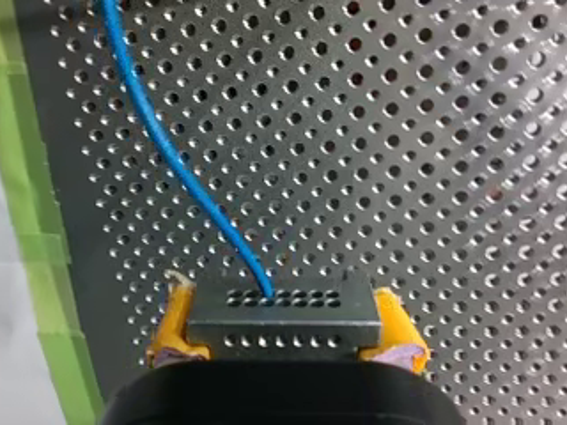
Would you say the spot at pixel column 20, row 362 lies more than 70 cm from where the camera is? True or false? false
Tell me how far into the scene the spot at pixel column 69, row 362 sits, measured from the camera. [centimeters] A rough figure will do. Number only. 45
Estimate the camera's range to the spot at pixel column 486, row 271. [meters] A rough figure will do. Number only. 0.35
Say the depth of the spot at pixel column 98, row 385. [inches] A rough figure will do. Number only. 18
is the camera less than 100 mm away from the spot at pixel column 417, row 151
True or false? false
